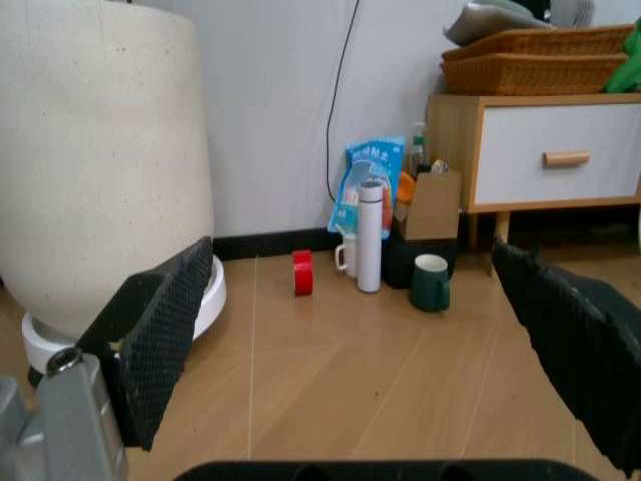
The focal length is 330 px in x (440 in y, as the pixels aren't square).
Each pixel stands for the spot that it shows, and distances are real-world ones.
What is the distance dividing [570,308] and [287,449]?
508 mm

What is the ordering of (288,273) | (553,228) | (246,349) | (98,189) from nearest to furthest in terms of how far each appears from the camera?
(98,189), (246,349), (288,273), (553,228)

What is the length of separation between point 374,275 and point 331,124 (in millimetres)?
407

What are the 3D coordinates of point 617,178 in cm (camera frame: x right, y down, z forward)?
(81.4, -12.9, 86.7)

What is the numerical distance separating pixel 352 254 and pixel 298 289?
0.18 metres

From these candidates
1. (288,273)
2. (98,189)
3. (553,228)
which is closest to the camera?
(98,189)

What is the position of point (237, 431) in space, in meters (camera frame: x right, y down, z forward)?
(-0.136, 0.242, 0.550)

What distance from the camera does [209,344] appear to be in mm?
743

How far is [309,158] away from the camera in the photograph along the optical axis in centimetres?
106.9

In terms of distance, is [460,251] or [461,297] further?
[460,251]

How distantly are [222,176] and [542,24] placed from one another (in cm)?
93.2

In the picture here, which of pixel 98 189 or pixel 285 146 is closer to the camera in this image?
pixel 98 189

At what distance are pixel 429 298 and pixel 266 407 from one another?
1.438 feet

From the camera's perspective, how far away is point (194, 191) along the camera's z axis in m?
0.62

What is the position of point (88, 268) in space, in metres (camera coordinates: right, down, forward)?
(-0.365, 0.031, 0.511)

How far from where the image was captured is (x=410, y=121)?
3.558 feet

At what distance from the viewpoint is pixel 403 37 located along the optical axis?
1.02 metres

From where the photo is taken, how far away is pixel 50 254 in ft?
1.63

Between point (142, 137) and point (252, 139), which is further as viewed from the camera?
point (252, 139)

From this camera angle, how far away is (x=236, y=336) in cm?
76.2

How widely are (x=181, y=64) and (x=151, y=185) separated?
6.66 inches

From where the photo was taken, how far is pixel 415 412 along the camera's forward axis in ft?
1.87

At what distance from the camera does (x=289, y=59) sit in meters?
0.99
